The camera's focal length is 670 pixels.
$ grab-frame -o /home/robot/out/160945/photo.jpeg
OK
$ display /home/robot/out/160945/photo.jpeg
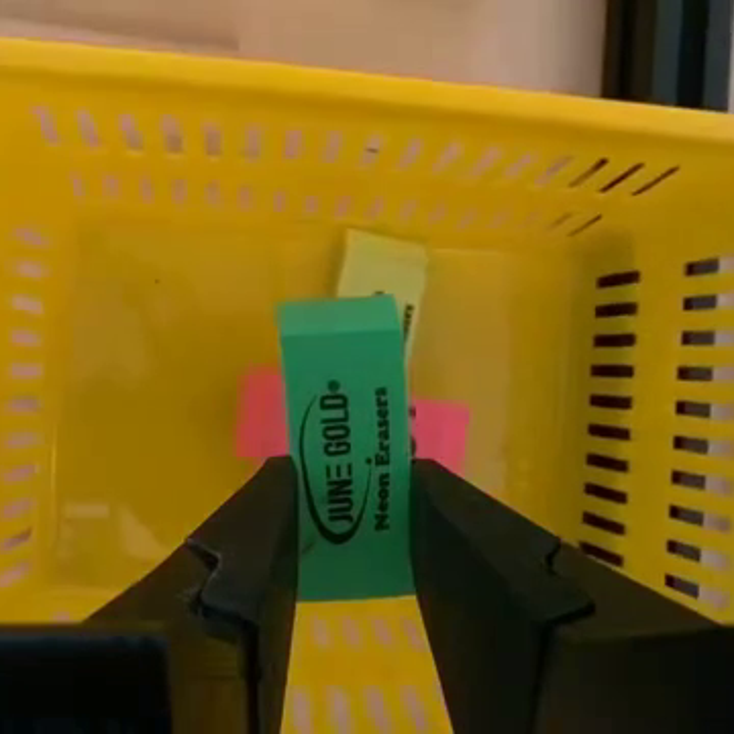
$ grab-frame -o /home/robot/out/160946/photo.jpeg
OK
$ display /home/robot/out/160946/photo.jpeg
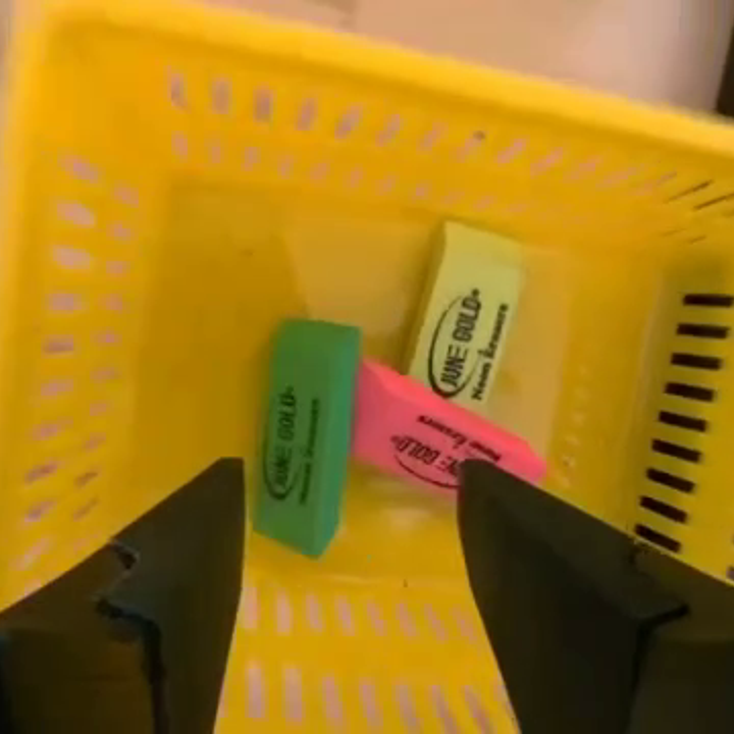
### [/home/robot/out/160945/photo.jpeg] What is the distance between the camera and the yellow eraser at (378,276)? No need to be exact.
153mm

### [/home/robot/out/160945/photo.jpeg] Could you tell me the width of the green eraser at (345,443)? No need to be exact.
18mm

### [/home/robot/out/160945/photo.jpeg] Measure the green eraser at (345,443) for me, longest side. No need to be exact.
45mm

